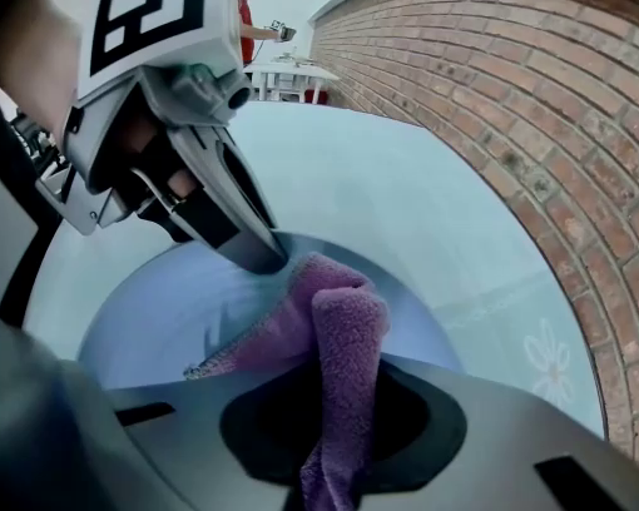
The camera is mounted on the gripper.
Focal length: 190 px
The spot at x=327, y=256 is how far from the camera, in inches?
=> 5.4 inches.
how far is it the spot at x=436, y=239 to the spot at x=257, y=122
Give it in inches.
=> 15.0 inches.
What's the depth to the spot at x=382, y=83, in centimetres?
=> 69.0 centimetres.
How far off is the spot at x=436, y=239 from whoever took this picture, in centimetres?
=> 19.8 centimetres.
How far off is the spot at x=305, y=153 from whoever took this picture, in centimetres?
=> 26.9 centimetres.
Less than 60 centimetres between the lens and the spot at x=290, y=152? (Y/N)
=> Y.
